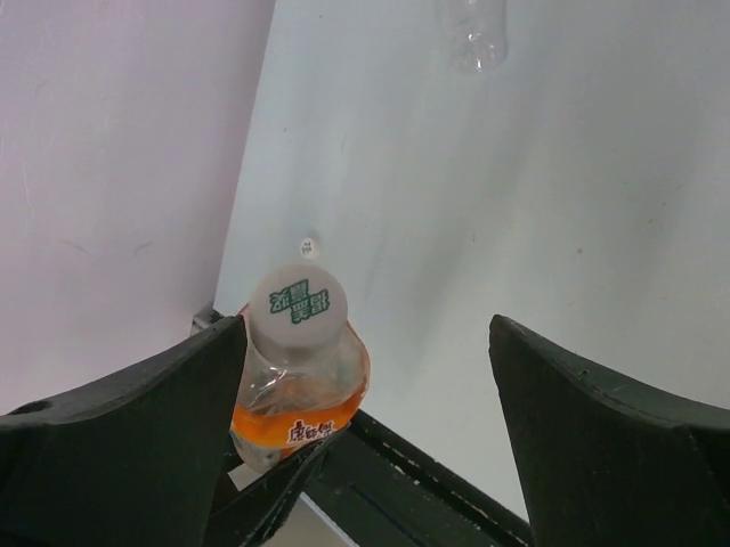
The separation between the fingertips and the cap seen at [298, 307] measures 24 mm.
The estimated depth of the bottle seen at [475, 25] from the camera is 470 mm.
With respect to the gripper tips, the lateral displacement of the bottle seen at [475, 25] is 113 mm to the right.
